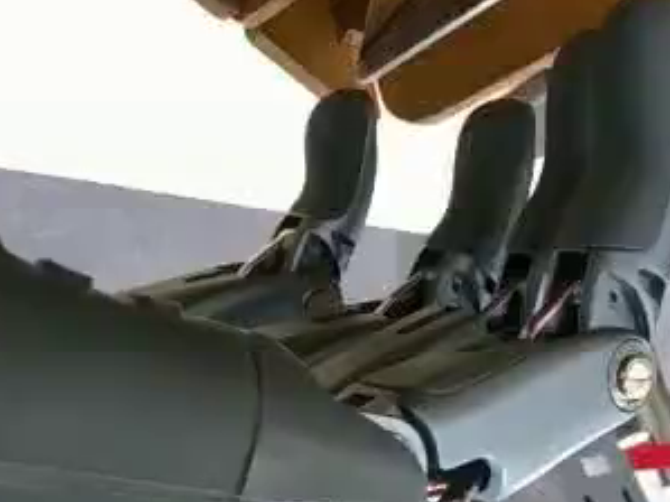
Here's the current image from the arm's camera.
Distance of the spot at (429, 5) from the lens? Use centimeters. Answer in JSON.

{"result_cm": 12.8}

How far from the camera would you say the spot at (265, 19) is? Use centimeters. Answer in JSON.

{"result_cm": 16.8}

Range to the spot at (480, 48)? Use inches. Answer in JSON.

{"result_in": 6.5}

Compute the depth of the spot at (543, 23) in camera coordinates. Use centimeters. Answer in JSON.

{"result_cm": 15.8}

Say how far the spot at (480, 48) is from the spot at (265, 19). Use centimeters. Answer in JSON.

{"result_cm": 3.7}

